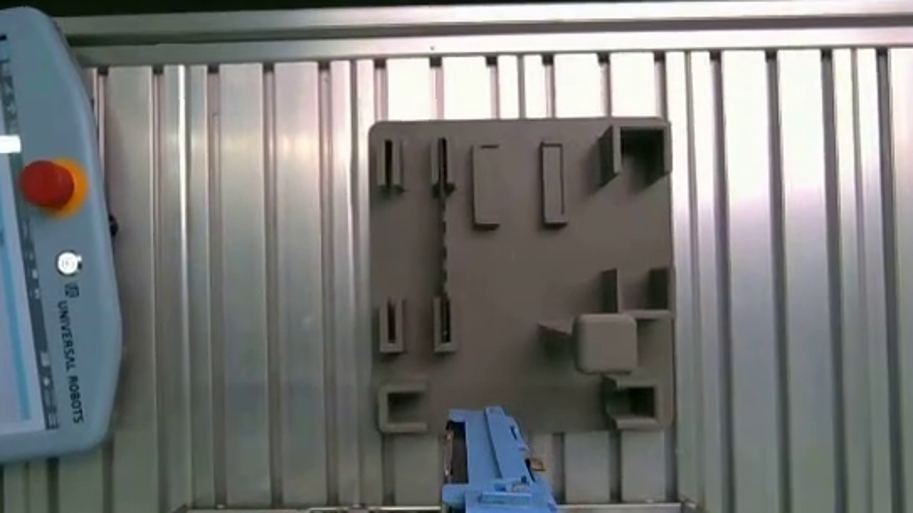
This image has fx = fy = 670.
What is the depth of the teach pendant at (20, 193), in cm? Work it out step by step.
Real span ~ 29.3 cm
Opposite edges: (20, 9), (20, 460)
Apparent span = 460 - 9 = 451 px
Depth = focal length * real span / apparent span = 670 * 29.3 / 451 = 43.5 cm
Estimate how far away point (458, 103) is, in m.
0.467
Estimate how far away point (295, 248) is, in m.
0.466
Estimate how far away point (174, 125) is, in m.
0.468
